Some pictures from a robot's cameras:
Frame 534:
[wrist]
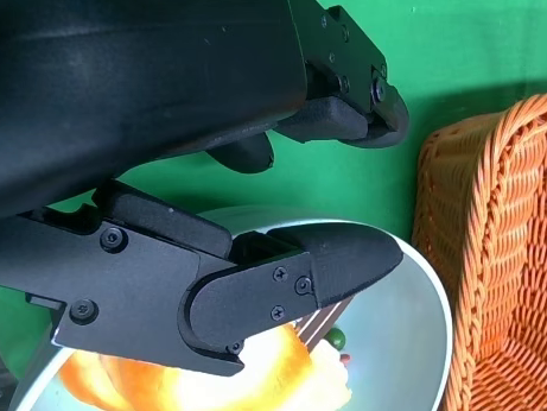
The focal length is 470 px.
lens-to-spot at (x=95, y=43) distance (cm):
6.8
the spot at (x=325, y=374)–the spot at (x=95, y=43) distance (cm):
20.5
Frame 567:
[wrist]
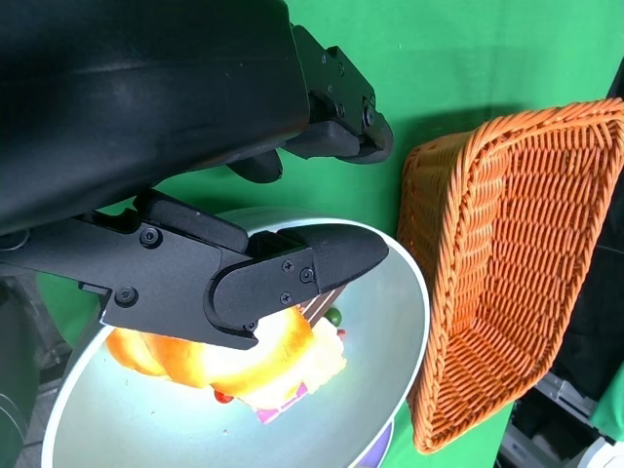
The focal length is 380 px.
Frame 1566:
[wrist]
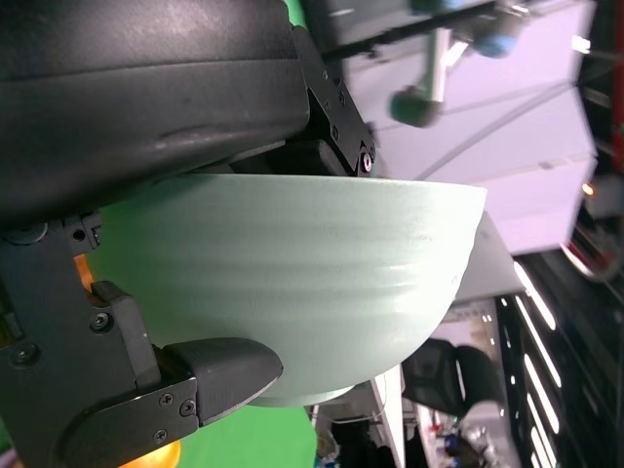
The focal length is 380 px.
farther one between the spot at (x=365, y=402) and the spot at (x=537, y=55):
spot at (x=537, y=55)
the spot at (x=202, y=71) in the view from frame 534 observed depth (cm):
8.0
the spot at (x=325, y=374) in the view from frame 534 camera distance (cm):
23.4
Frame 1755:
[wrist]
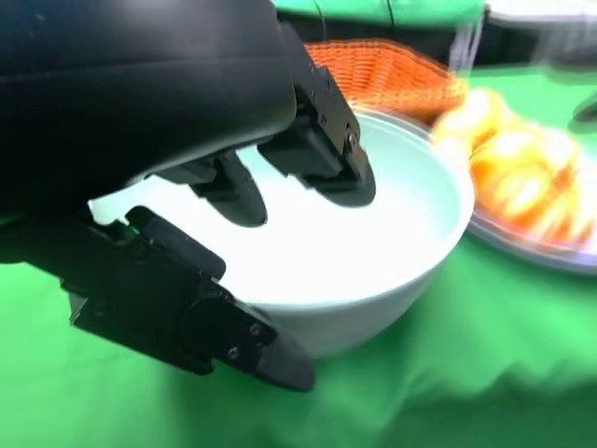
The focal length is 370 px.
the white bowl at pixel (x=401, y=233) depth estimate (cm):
20.2
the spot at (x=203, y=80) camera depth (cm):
5.8
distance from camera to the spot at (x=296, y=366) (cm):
9.8
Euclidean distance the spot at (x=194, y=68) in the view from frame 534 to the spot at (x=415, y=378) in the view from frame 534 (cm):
22.4
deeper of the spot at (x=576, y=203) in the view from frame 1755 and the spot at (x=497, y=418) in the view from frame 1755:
spot at (x=576, y=203) in the view from frame 1755
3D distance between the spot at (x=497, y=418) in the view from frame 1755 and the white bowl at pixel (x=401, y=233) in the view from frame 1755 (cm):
11.2
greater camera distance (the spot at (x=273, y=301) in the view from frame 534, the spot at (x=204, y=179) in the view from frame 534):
spot at (x=204, y=179) in the view from frame 534
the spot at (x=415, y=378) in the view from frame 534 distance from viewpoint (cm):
24.5
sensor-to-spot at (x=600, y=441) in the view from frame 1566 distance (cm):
427.2
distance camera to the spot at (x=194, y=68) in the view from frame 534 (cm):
7.8
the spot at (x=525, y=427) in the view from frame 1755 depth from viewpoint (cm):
19.5
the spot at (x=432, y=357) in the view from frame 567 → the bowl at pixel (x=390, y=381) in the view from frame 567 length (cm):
3.6
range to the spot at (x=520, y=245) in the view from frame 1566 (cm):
216.8
